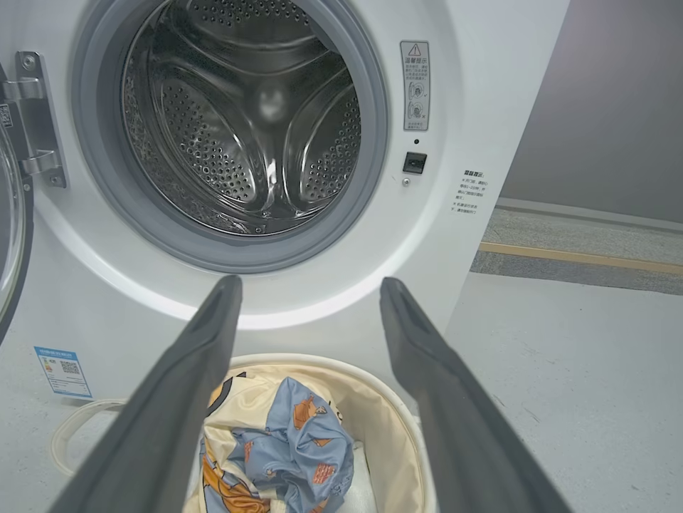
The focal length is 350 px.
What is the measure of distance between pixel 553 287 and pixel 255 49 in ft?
3.803

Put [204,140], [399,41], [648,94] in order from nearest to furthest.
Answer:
1. [399,41]
2. [204,140]
3. [648,94]

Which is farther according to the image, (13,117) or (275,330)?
(275,330)

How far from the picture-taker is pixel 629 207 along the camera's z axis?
151.6 cm

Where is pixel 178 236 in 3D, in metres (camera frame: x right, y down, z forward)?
(-0.205, -0.024, 0.432)

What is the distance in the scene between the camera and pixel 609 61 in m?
1.223

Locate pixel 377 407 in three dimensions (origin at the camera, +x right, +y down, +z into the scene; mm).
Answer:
(47, 197, 460)

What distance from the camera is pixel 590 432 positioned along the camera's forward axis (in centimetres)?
70.7

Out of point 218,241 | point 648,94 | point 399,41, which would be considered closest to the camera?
point 399,41

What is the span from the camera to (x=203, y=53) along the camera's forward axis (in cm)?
61.7

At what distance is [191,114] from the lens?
67.7 cm

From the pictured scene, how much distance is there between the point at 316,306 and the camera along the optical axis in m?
0.475

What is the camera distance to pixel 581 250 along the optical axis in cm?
120.8

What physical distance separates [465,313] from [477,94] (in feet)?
2.550

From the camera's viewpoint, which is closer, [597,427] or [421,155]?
[421,155]

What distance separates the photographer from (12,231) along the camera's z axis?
0.816 ft

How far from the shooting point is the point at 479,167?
14.50 inches

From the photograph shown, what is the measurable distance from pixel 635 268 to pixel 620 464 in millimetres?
848

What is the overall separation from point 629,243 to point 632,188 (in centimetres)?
30.7

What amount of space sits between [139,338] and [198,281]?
0.423 ft

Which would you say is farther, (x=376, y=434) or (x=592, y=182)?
(x=592, y=182)

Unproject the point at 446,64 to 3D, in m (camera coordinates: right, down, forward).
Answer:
(0.099, -0.179, 0.325)

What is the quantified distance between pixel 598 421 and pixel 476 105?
75.0 centimetres
